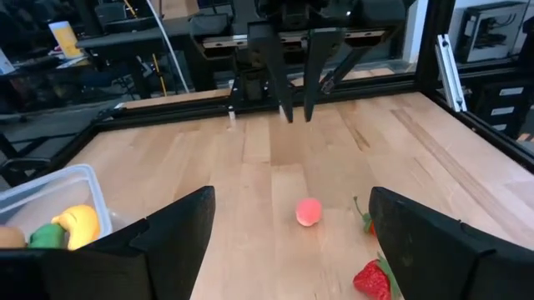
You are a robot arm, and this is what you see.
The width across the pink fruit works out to 2.8 centimetres.
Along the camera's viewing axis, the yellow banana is 30.0 centimetres out.
